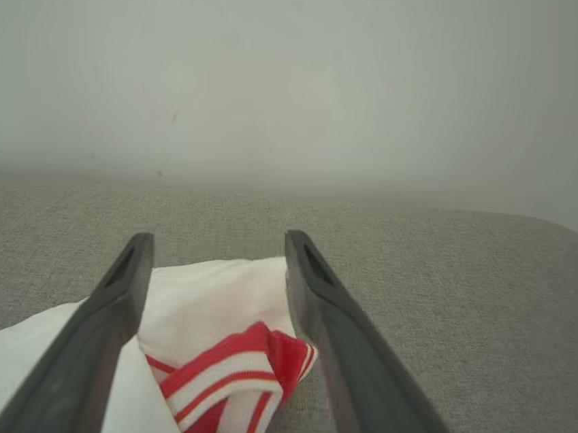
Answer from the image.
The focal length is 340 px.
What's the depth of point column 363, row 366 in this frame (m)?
0.068 meters.
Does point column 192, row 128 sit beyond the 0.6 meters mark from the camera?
No.
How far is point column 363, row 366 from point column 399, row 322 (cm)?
22.6 centimeters.
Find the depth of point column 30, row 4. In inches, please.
10.0 inches.
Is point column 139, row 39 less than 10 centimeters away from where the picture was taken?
No.
